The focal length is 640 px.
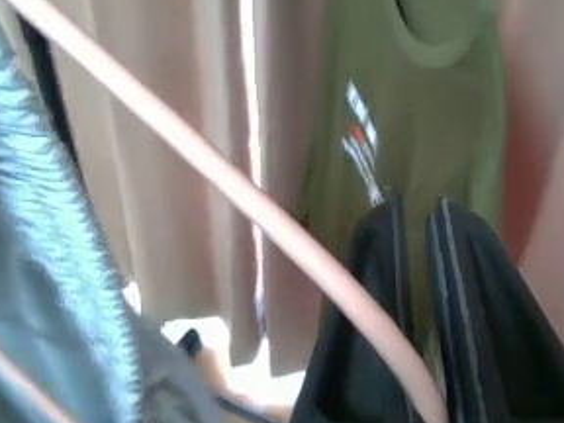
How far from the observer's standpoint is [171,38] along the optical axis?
77.1 cm

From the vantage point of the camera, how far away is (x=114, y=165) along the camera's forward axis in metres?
0.978

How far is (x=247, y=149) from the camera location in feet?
2.796

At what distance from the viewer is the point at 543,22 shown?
22.49 inches

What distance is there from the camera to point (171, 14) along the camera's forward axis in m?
0.747

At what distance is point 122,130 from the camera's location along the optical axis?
0.915 metres

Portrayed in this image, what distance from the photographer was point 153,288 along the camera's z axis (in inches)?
48.15

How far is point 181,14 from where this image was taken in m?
0.746

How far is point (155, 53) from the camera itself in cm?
78.8
